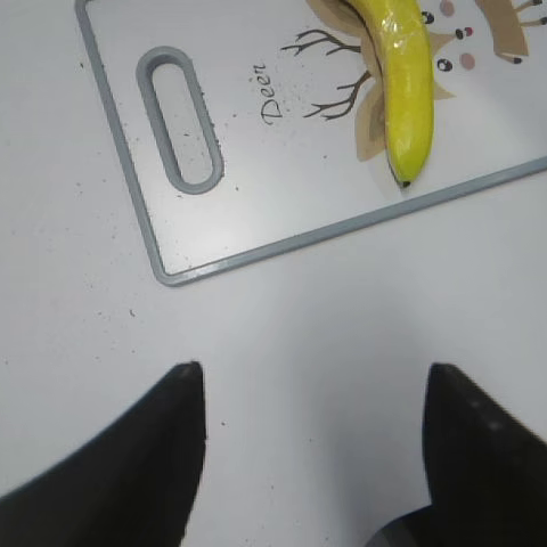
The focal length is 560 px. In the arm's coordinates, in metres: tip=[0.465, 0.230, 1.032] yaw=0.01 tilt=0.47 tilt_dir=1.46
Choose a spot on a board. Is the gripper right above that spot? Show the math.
Board: pixel (143, 215)
Going straight down, the gripper lands at: (285, 346)
Gap right in the image: about -0.098 m
Gap up in the image: about 0.087 m
Image right, in the arm's axes = (cos(yaw), sin(yaw)) = (cos(0.01), sin(0.01)) = (1.000, 0.010)
Image up, in the arm's axes = (-sin(yaw), cos(yaw)) = (-0.010, 1.000)
Move = gap right * image right + gap up * image up = -0.098 * (1.000, 0.010) + 0.087 * (-0.010, 1.000) = (-0.099, 0.086) m
Goal = tip + move = (0.465, 0.230) + (-0.099, 0.086) = (0.366, 0.316) m
Length of the move = sqrt((-0.099)^2 + 0.086^2) = 0.131 m
Lined up (within 0.02 m)? 0.131 >= 0.02, so no
